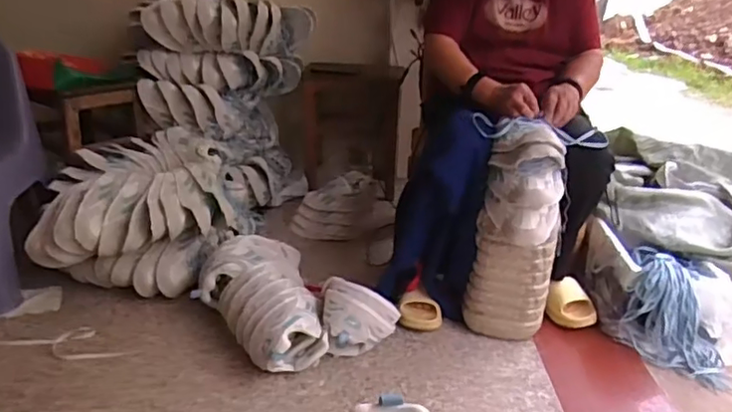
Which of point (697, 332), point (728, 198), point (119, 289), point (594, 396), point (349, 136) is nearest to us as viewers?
point (594, 396)

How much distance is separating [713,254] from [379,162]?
0.977 meters

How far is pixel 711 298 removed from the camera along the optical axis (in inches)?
50.44

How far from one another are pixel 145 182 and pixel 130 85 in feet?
1.423

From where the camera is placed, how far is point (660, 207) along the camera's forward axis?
4.870 ft

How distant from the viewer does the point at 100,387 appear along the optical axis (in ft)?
3.859

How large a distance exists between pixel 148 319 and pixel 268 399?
385mm

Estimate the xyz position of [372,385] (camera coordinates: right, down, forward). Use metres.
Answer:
(0.013, 0.352, 1.192)

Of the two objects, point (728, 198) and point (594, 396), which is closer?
point (594, 396)

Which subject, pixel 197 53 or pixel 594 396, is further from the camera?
pixel 197 53

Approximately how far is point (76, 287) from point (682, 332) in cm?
139.0

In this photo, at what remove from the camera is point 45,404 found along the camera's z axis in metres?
1.123

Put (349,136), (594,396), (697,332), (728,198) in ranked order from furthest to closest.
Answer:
1. (349,136)
2. (728,198)
3. (697,332)
4. (594,396)

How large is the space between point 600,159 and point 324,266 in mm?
744

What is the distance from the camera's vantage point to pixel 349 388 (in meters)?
1.182

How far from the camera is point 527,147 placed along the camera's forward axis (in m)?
1.146

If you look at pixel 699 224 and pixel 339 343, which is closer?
pixel 339 343

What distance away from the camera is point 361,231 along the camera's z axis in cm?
171.4

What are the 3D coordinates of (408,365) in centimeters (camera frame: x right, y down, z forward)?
(8.6, 32.6, 124.0)

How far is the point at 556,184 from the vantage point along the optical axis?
1190 millimetres

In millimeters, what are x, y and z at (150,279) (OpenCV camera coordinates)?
(-501, 170, 1414)

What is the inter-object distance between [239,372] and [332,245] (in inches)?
23.30

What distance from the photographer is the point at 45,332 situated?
4.324 ft
